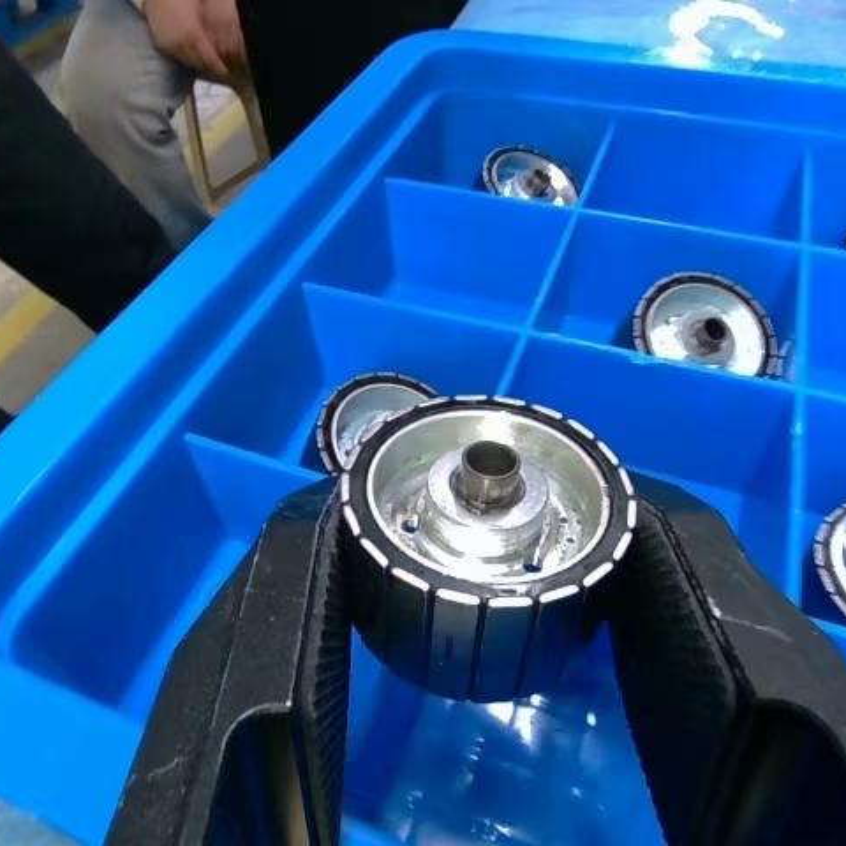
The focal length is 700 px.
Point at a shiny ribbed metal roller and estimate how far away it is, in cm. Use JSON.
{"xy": [489, 510], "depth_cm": 8.0}
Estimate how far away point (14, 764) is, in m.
0.085
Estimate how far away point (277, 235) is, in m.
0.153
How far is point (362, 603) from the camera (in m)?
0.083
